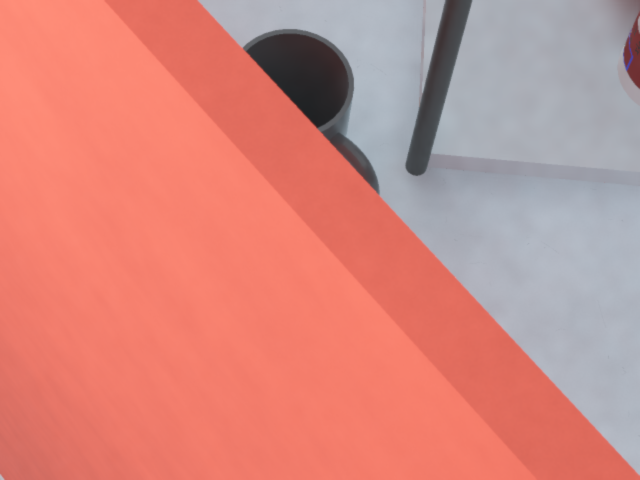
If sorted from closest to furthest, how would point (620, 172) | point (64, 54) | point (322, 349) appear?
point (322, 349) → point (64, 54) → point (620, 172)

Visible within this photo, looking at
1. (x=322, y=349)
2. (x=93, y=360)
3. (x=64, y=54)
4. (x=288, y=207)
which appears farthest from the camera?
(x=93, y=360)

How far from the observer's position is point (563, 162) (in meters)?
0.933

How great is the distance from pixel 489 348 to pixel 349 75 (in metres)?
0.490

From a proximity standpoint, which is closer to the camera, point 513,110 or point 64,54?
point 64,54

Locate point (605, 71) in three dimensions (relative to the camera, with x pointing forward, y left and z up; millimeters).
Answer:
(963, -181, 107)

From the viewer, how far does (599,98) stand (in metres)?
0.954

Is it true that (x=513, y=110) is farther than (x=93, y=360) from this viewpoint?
Yes

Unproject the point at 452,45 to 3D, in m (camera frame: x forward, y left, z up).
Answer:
(0.807, -0.070, 0.103)

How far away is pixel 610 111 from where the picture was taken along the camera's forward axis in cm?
95.0

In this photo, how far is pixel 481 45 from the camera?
0.965m

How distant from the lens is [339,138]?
33.39 inches

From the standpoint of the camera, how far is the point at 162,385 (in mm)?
666

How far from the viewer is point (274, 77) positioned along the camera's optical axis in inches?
35.45

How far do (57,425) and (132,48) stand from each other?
0.678 metres

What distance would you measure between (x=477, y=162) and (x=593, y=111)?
8.2 cm

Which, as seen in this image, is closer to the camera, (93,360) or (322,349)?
(322,349)

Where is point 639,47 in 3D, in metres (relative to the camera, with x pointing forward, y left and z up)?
(0.919, -0.193, 0.116)

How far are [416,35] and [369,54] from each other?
3.5cm

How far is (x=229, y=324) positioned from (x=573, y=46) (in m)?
0.521

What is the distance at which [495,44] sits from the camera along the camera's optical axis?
3.169 feet

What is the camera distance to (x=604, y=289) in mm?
919

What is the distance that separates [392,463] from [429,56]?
0.541 m
